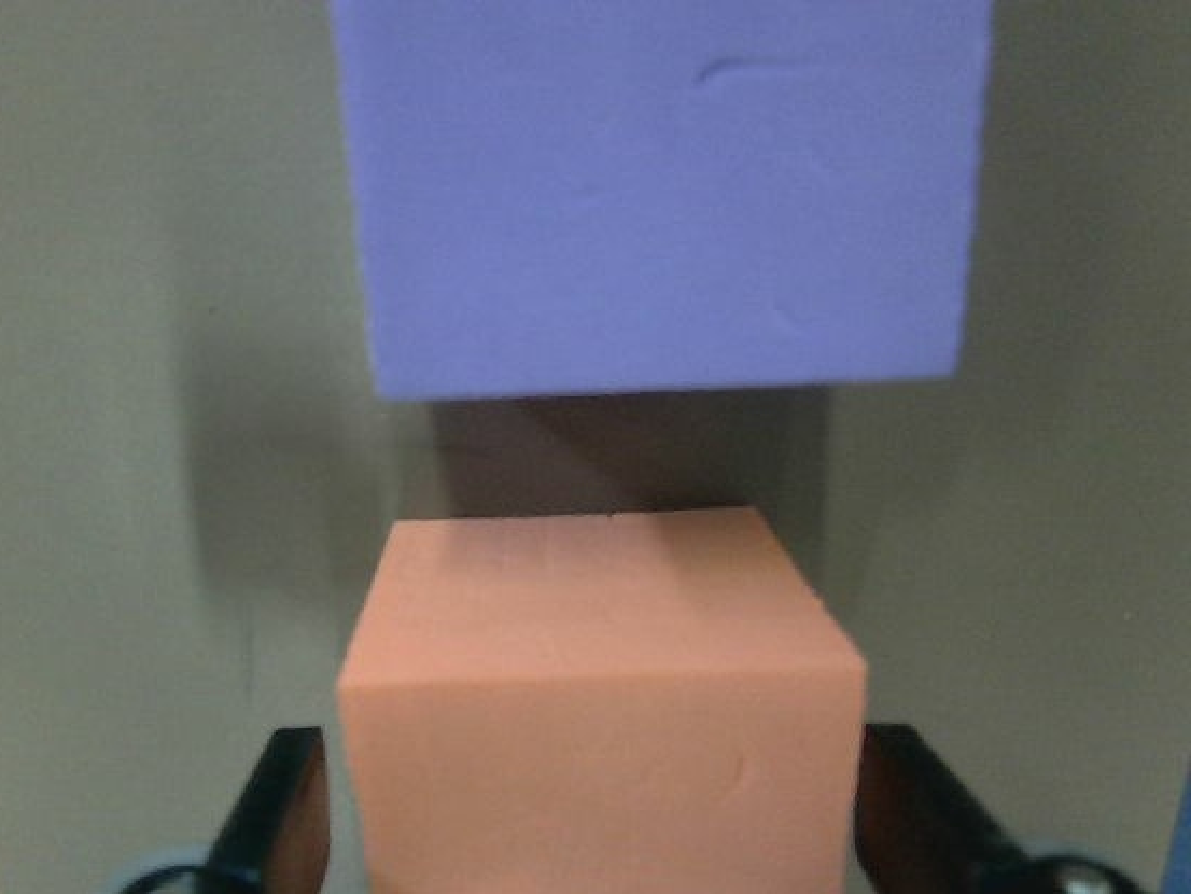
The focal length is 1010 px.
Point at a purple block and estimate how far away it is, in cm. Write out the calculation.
Pixel: (664, 197)
Opposite edges: (354, 200), (974, 200)
Span in the image = 974 - 354 = 620 px
Physical span ~ 5.9 cm
Distance from the camera = focal length * physical span / span in the image = 1010 * 5.9 / 620 = 9.6 cm
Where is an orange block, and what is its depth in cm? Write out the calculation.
Pixel: (601, 757)
Opposite edges: (352, 772), (856, 772)
Span in the image = 856 - 352 = 504 px
Physical span ~ 6.0 cm
Distance from the camera = focal length * physical span / span in the image = 1010 * 6.0 / 504 = 12.0 cm
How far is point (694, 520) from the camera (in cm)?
16.7
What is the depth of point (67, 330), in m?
0.159
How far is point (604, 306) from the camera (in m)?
0.099
